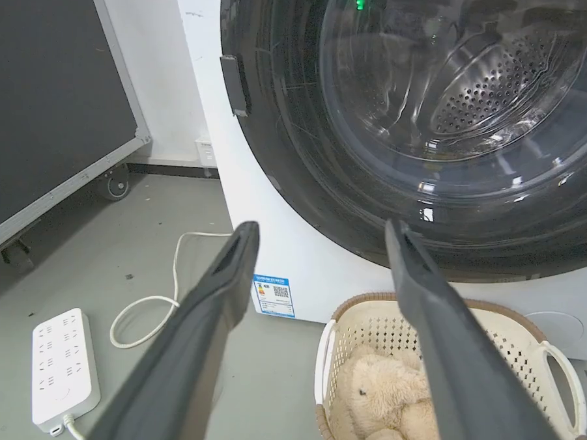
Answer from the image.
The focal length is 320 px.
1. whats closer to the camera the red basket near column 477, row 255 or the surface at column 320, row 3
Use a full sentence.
No red basket in view, so I can't say.
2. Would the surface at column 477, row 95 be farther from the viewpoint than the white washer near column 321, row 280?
Nope
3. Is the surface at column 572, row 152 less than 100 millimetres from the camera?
Nope
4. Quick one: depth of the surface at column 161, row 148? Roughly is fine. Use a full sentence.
From the look of it, the surface at column 161, row 148 is 1198 millimetres from the camera.
